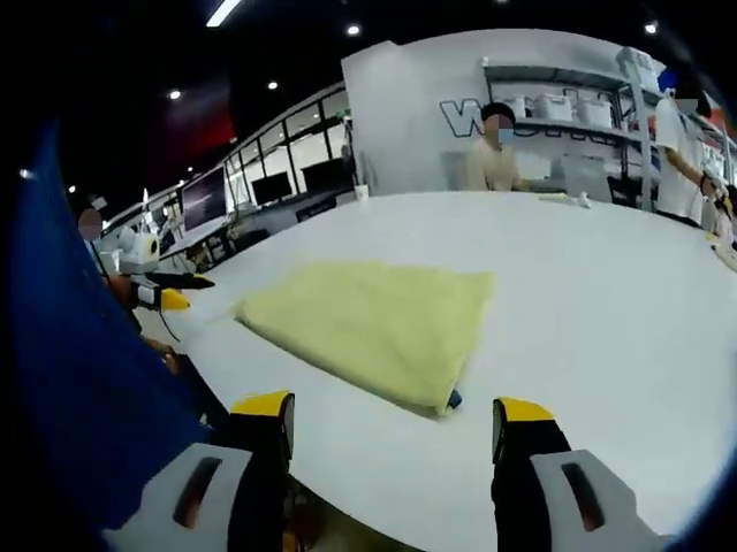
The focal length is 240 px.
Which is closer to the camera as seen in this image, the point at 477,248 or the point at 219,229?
the point at 477,248

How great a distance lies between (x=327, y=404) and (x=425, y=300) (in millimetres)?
181

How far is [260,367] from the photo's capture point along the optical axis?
0.837 ft

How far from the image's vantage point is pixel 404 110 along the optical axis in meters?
2.26

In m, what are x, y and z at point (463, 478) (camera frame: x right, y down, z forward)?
(0.054, 0.128, 0.122)

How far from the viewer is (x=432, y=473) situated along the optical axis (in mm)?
131

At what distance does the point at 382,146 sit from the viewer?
254.3 centimetres

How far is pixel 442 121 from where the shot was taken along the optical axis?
2202 millimetres

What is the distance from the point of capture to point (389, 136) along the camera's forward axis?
2462 millimetres

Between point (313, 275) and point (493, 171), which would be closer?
point (313, 275)

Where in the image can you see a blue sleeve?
(81, 380)

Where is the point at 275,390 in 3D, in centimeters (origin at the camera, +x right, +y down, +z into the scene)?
(-11.1, 10.5, 22.2)

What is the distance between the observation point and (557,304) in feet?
0.83

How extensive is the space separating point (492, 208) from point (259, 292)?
69.8 cm

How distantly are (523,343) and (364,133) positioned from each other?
303.9cm

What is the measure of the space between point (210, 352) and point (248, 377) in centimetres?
11.6

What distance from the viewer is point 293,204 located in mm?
2366

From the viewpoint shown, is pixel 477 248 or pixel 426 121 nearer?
pixel 477 248
